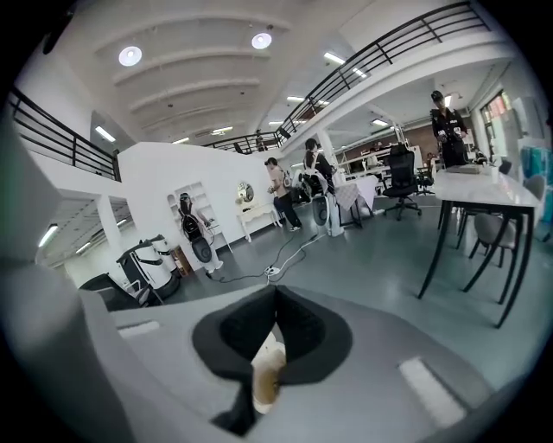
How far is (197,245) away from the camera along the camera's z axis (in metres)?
1.990

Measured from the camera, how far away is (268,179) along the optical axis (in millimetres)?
3953

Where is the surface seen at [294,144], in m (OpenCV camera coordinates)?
(0.659, -3.039, 4.782)

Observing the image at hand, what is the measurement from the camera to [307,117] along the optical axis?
14.095 ft

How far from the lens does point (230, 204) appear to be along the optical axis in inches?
130.79

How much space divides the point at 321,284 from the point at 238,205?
2.902 m

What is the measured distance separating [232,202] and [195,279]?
81.18 inches

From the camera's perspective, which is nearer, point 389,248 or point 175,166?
point 389,248

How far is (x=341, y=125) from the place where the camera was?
3630 millimetres

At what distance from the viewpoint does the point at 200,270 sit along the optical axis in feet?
8.088

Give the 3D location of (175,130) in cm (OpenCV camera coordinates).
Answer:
(-528.3, -468.6, 490.3)

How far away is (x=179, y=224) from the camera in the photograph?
8.704 ft

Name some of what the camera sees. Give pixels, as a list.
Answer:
- bin (266, 375)

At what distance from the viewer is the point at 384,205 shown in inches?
91.25

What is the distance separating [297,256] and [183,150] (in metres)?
3.652

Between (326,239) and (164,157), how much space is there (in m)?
4.037

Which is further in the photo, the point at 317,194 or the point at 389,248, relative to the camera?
the point at 317,194

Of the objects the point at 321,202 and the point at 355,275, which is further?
the point at 321,202
